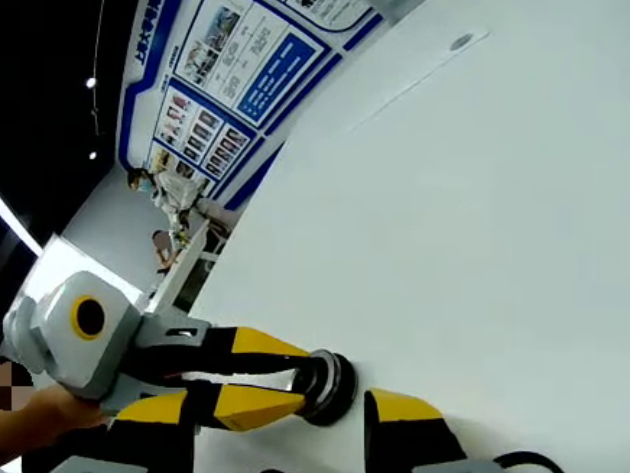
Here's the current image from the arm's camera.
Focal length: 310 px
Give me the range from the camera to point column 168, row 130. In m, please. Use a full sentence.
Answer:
Looking through the camera, point column 168, row 130 is about 2.985 m away.
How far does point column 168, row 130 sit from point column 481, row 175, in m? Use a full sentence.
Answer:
Going straight from point column 481, row 175 to point column 168, row 130 covers 3.494 m.
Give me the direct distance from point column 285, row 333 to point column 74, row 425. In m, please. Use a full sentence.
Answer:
distance from point column 285, row 333 to point column 74, row 425 is roughly 0.197 m
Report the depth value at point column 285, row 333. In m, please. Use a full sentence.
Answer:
In camera coordinates, point column 285, row 333 has a depth of 0.253 m.
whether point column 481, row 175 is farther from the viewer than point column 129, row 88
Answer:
No
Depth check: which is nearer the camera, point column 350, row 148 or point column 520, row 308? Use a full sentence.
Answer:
Of the two, point column 350, row 148 and point column 520, row 308, the one nearest the camera is point column 520, row 308.
